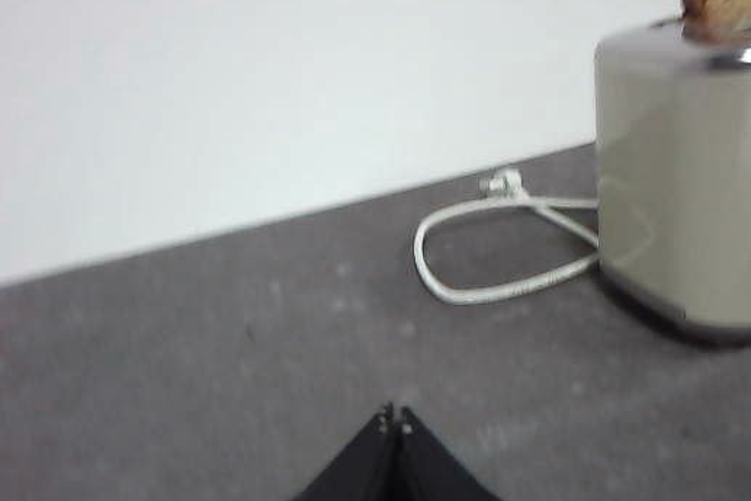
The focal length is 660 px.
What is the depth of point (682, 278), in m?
0.396
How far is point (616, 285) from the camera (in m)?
0.468
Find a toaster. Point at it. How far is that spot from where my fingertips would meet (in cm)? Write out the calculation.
Where the fingertips would meet: at (393, 428), depth ≈ 13.3 cm
Toaster: at (725, 180), depth ≈ 35.2 cm
Forward = object depth - fingertip depth = 35.2 - 13.3 = 21.9 cm
Right of the fingertips ≈ 17.6 cm
Down from the fingertips ≈ -8.8 cm
Distance = √(forward² + right² + down²) = √(21.9² + 17.6² + (-8.8)²) = 29.4 cm
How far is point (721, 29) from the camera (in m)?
0.375
